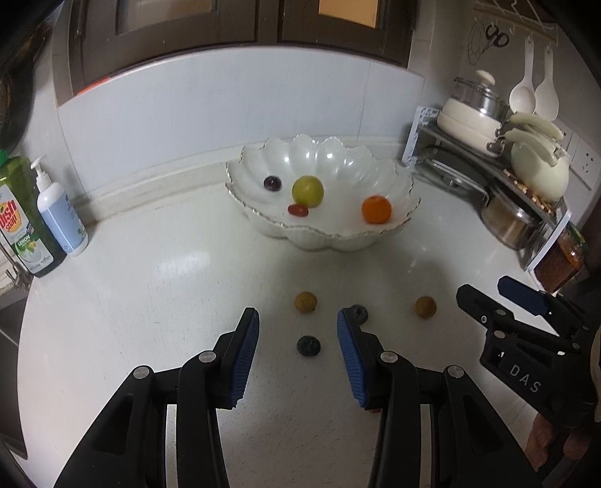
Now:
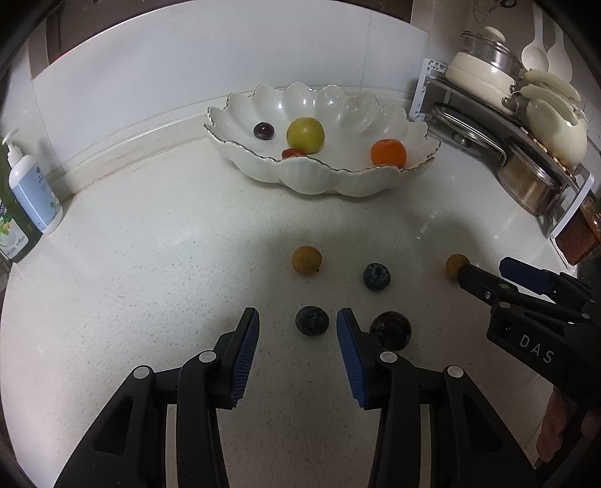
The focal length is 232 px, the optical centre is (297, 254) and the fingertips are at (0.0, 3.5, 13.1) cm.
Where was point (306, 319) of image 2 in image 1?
[304, 345]
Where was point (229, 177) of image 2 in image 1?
[242, 226]
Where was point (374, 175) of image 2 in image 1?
[360, 238]
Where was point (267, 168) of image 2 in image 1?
[277, 229]
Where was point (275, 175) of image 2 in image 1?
[283, 233]
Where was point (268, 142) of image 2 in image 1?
[275, 194]
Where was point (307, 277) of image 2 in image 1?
[306, 315]
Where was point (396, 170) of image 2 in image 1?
[379, 233]
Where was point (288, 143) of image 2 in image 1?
[293, 198]
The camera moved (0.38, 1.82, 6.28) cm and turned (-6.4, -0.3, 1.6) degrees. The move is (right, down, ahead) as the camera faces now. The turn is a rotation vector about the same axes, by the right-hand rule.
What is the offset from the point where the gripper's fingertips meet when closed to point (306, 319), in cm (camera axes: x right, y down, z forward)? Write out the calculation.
Match in image 1: (304, 345)
Lens distortion: small
Corrected for the turn = (304, 345) rotated by (6.4, 0.3, -1.6) degrees = (307, 316)
Shift in y = 316 - 319 = -3 px, too small to triangulate
Estimated depth ≈ 14.8 cm
Right of the camera = (x - centre x) · depth / focal length = (306 - 297) · 14.8 / 232 = 0.6 cm
Down from the camera = (y - centre y) · depth / focal length = (319 - 254) · 14.8 / 232 = 4.1 cm
Offset = (right, down, depth) - fingertips = (0.6, 4.1, 14.8) - (0.0, 3.5, 13.1) = (0.6, 0.6, 1.7) cm
If I closed now, would that point be between the fingertips? maybe
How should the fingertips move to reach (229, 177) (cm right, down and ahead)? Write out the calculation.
Match in image 1: (242, 226)
Lens distortion: too large to triangulate
Estimated depth ≈ 25.8 cm
Right of the camera ≈ -8.2 cm
Down from the camera ≈ -9.3 cm
Offset = (right, down, depth) - fingertips = (-8.2, -9.3, 25.8) - (0.0, 3.5, 13.1) = (-8.2, -12.8, 12.7) cm
If I closed now, would that point be between the fingertips? no
